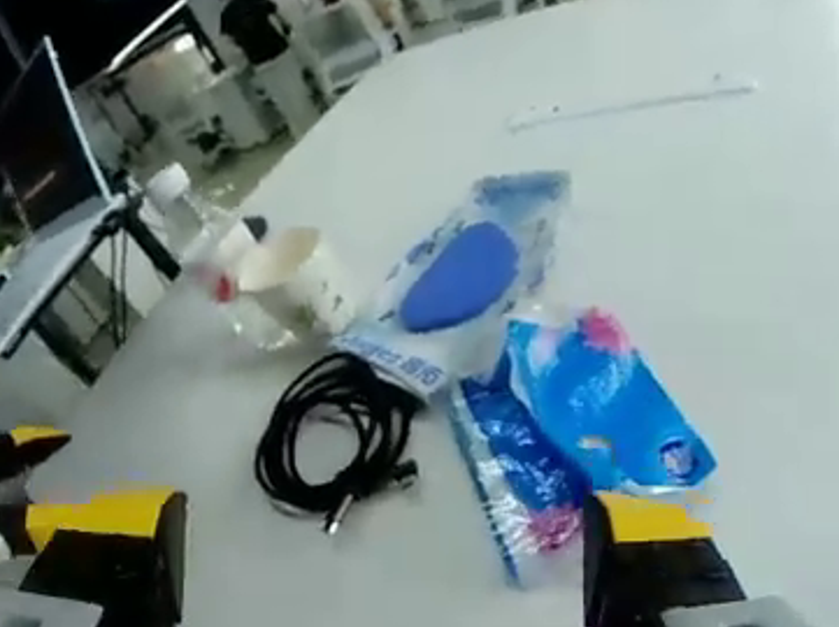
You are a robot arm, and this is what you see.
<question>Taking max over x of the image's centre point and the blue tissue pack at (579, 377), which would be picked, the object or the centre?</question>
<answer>The object.</answer>
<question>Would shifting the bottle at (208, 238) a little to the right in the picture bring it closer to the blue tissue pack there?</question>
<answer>Yes.</answer>
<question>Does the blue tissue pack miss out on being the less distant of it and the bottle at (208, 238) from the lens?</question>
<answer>No.</answer>
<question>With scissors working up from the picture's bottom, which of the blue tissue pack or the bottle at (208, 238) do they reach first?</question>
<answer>The blue tissue pack.</answer>
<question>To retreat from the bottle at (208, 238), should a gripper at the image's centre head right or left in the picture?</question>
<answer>Right.</answer>
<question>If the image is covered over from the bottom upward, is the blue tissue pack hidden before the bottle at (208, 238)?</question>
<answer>Yes.</answer>
